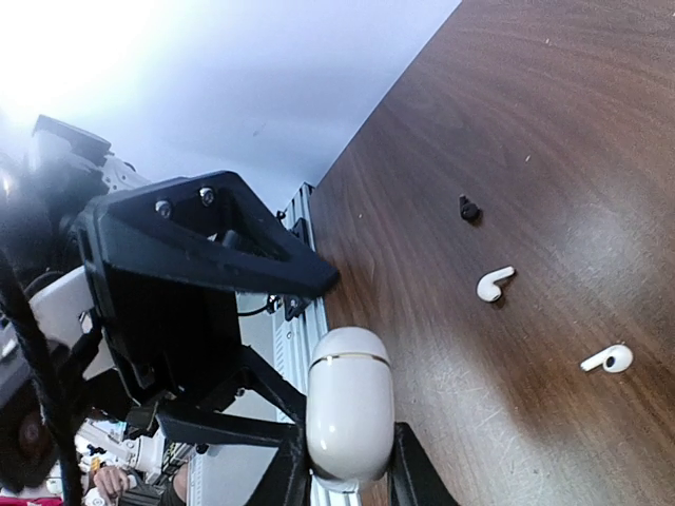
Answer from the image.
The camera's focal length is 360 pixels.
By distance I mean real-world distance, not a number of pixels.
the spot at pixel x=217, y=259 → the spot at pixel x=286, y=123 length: 584 mm.
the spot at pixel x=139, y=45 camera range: 483 mm.
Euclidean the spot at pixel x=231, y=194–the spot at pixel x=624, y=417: 225 mm.
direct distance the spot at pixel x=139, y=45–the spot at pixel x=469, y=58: 536 mm.
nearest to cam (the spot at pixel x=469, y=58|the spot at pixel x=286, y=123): The spot at pixel x=469, y=58.
